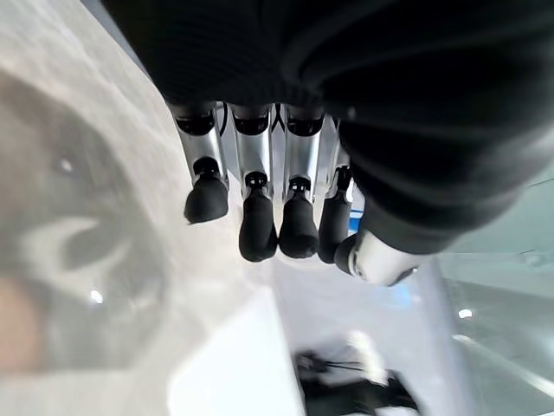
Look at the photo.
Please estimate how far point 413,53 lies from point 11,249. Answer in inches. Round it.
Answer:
5
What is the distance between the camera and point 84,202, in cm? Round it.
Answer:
12
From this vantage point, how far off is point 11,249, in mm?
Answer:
90
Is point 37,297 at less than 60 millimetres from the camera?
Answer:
nope
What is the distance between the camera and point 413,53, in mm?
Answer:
45
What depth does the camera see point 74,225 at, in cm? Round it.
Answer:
11
